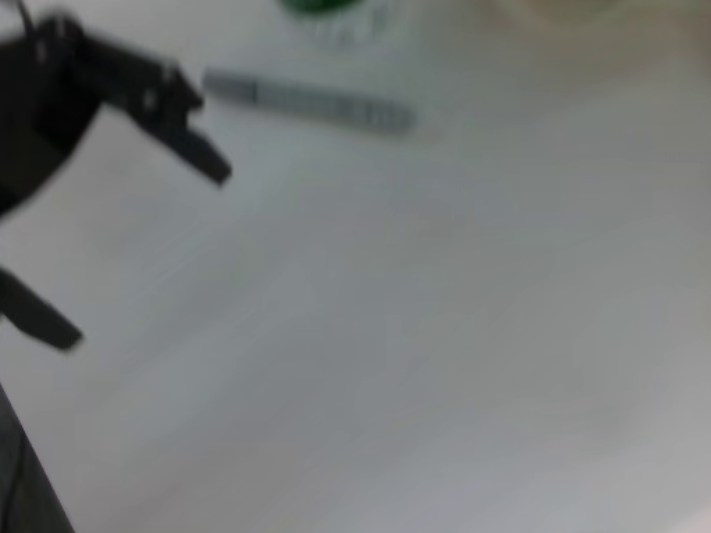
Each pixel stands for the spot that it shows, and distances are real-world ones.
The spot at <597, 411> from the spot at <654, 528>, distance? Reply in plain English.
The real-world distance between the spot at <597, 411> and the spot at <654, 528> is approximately 47 mm.
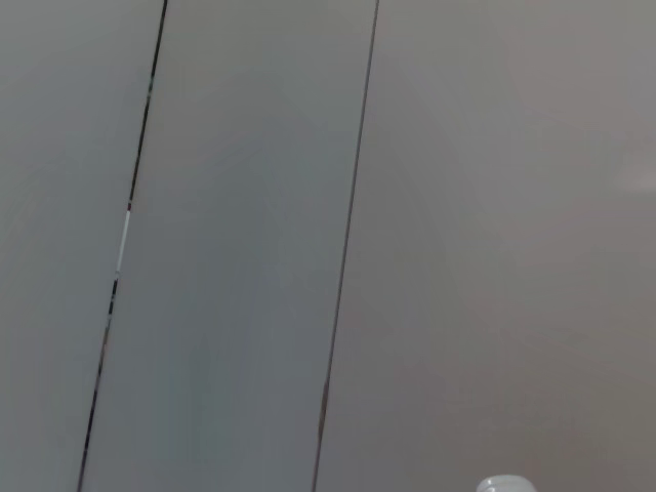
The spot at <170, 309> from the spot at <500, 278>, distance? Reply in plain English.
The real-world distance between the spot at <170, 309> and the spot at <500, 278> is approximately 433 mm.
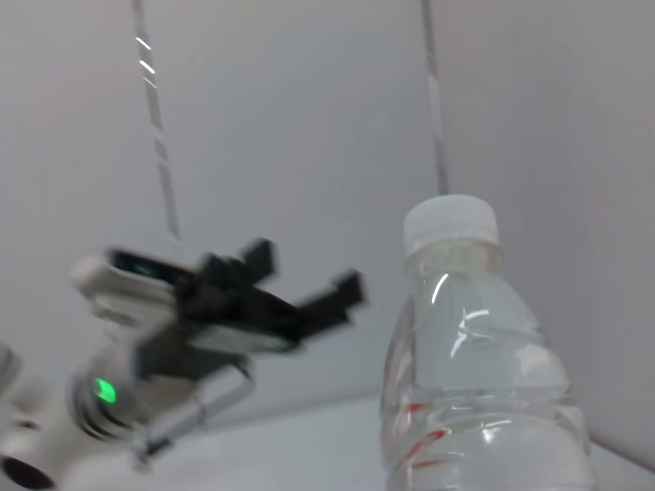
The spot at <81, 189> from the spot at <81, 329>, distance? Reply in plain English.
The real-world distance between the spot at <81, 189> and the spot at <81, 329> is approximately 179 mm.
